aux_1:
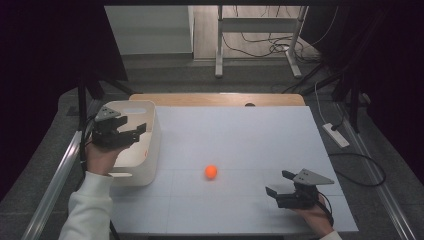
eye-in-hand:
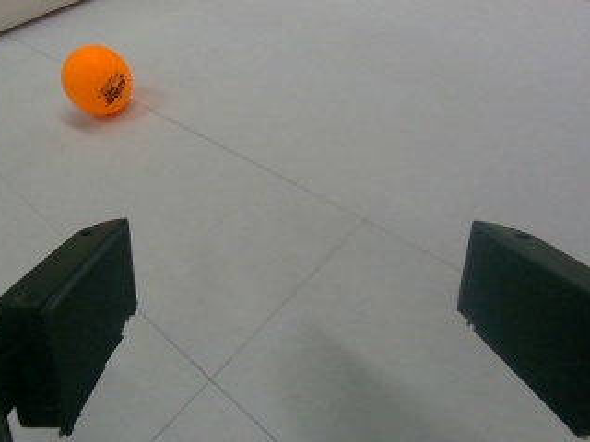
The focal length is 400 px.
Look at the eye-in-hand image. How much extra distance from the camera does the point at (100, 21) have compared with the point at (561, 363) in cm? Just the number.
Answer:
27.5
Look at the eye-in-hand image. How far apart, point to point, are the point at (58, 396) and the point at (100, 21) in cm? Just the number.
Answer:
38.4
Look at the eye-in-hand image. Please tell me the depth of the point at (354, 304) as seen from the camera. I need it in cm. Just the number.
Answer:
15.2
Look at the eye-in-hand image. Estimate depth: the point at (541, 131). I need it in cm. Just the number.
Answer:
22.0
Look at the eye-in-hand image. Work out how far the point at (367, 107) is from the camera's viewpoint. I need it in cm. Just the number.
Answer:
24.0
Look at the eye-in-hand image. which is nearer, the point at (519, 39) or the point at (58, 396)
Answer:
point at (58, 396)
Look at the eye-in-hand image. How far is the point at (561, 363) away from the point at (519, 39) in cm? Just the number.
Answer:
28.8
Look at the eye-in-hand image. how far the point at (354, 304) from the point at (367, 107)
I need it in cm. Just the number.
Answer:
13.4
